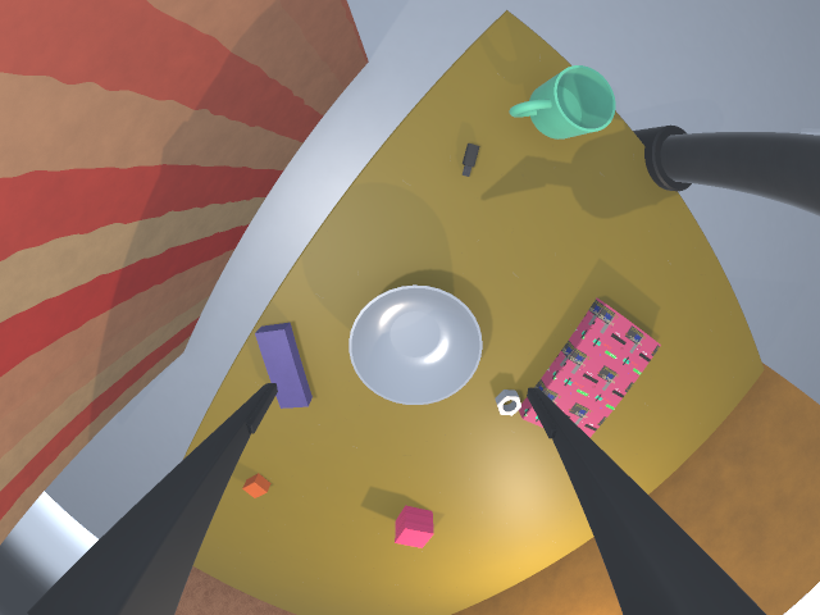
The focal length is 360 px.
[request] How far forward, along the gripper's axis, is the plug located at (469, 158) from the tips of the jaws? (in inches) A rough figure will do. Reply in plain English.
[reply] The approach depth from the fingertips to the plug located at (469, 158) is about 11 inches.
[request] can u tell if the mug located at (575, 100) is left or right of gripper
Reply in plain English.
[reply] For alignment with the mug located at (575, 100), the direction of travel is right.
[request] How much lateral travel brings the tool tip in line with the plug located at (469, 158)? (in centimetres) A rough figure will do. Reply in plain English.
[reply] Laterally, the plug located at (469, 158) lies away from the gripper tips by 7 centimetres right.
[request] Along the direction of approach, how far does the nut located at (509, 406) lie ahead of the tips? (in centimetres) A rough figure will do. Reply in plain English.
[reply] The forward offset of the nut located at (509, 406) from the gripper's fingertips along the approach axis is 29 centimetres.
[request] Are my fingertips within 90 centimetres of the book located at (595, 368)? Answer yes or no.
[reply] Yes.
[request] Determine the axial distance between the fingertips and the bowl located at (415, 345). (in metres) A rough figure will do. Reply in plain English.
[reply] In the gripper's forward direction, the gap from the tips to the bowl located at (415, 345) measures 0.30 metres.
